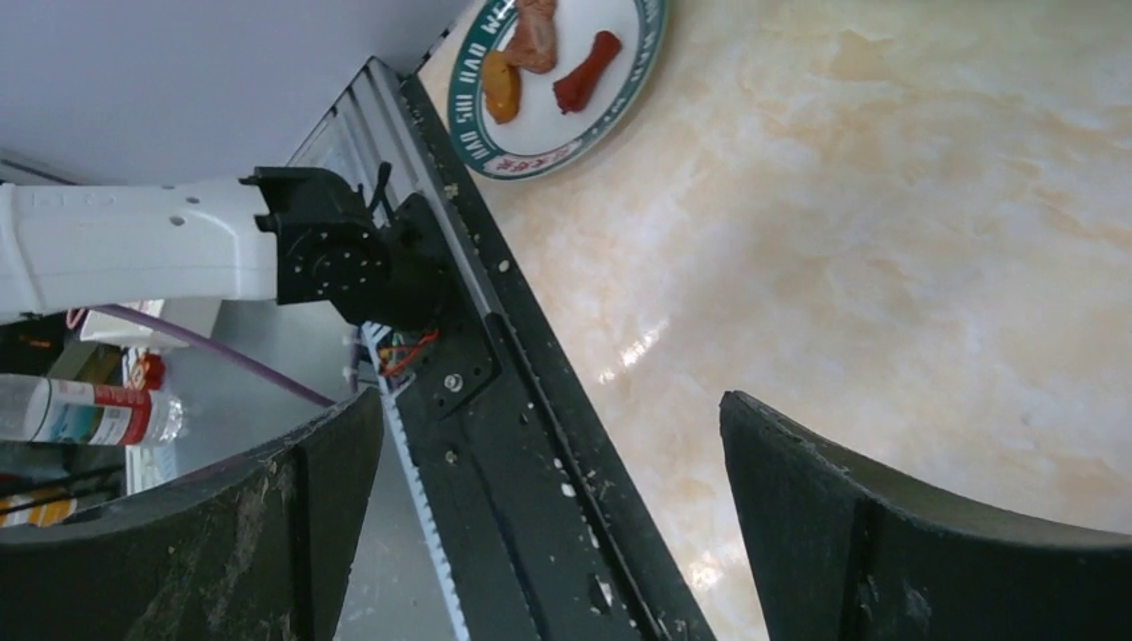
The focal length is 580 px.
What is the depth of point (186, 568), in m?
0.070
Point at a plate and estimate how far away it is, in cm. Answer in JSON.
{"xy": [517, 150], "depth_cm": 44.3}
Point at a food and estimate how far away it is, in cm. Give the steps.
Location: (576, 86)
Opposite edges: (560, 107), (618, 39)
Size in the image = √((618 − 560)² + (107 − 39)²) = 89 px
Physical size ≈ 6.3 cm
Depth = focal length × physical size / size in the image = 580 × 6.3 / 89 = 41.1 cm
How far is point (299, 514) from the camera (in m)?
0.101
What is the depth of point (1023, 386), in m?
0.245
